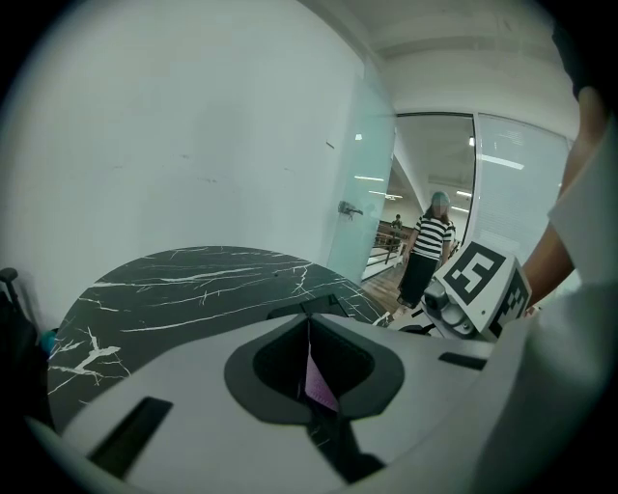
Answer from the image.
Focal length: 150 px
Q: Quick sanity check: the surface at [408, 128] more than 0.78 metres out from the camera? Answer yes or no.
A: Yes.
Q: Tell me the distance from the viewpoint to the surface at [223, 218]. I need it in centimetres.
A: 59.7 centimetres.
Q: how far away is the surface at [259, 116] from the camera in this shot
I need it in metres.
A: 0.540 metres.
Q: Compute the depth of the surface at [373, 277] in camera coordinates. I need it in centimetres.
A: 277.3 centimetres.
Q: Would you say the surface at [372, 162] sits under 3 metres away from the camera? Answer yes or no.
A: Yes.
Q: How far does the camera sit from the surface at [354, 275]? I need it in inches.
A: 62.4 inches.
